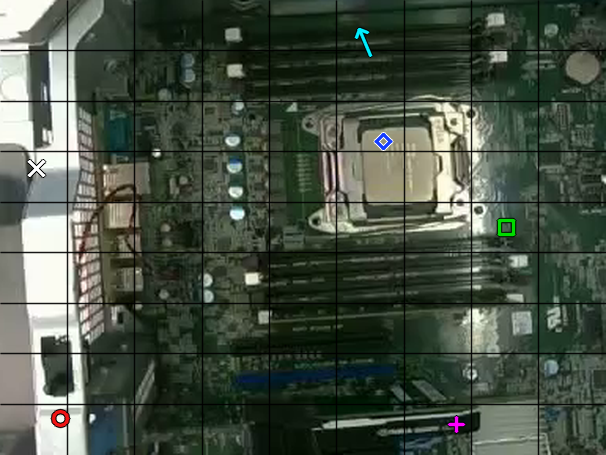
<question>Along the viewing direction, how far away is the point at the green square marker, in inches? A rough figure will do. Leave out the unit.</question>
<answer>15</answer>
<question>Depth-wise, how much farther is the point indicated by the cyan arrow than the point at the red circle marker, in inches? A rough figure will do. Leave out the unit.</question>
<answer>6</answer>
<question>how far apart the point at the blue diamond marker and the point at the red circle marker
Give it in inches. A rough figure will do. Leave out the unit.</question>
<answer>9</answer>
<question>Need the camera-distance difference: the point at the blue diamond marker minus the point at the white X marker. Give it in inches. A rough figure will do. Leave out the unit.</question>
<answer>6</answer>
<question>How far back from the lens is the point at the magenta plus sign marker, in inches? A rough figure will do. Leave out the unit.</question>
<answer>12</answer>
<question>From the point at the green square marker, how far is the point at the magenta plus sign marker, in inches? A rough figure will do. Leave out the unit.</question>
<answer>5</answer>
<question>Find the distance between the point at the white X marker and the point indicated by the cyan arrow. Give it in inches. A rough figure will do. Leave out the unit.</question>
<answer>9</answer>
